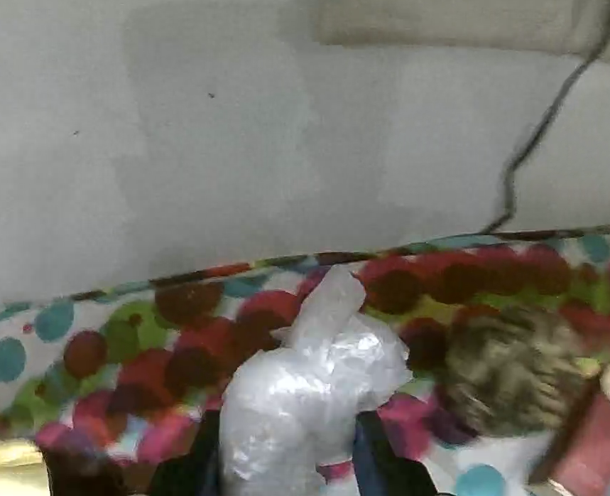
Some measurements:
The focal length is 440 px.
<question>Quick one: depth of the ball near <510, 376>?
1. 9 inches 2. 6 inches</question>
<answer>2</answer>
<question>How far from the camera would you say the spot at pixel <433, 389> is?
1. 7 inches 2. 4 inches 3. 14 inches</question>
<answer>1</answer>
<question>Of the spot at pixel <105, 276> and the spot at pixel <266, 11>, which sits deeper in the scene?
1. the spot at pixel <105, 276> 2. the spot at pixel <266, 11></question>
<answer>1</answer>
